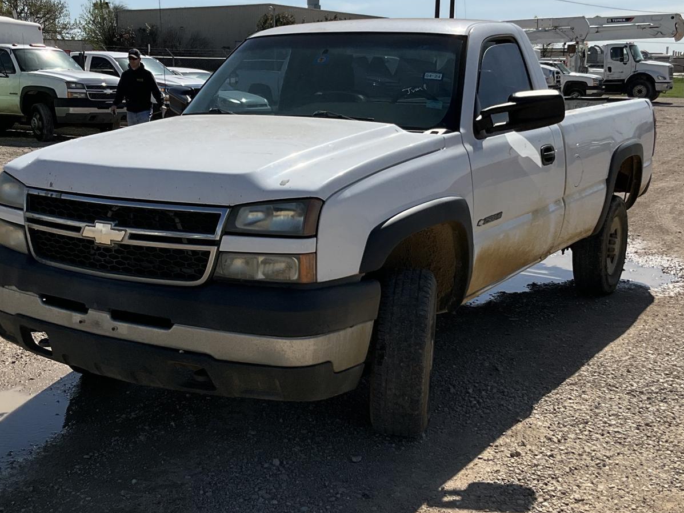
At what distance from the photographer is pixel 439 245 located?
441 centimetres

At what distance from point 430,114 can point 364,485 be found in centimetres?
184

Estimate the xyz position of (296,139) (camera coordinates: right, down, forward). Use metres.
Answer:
(-0.20, -0.51, 4.03)

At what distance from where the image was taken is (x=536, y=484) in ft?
12.6

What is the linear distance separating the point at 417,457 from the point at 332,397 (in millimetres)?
511

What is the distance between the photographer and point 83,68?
21.6m

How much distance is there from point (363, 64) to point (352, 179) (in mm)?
1437

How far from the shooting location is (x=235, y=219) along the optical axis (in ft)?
11.3

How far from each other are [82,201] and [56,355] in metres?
0.66

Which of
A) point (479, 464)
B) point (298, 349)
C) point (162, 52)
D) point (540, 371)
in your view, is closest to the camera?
point (298, 349)

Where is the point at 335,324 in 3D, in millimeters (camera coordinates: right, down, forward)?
(-26, 255, 3487)

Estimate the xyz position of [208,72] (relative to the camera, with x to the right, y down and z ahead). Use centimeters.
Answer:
(-433, -598, 3013)

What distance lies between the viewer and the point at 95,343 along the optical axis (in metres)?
3.63

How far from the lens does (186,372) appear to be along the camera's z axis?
3519 mm

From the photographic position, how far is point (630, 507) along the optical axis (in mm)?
3660

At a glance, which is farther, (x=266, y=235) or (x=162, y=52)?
(x=162, y=52)

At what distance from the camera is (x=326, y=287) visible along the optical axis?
11.5 feet

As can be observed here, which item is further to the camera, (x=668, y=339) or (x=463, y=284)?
(x=668, y=339)

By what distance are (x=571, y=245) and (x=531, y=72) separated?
4.74ft

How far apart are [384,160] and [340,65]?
1.27 m

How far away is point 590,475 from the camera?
395cm

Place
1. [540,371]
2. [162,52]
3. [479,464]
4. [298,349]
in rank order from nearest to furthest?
[298,349]
[479,464]
[540,371]
[162,52]
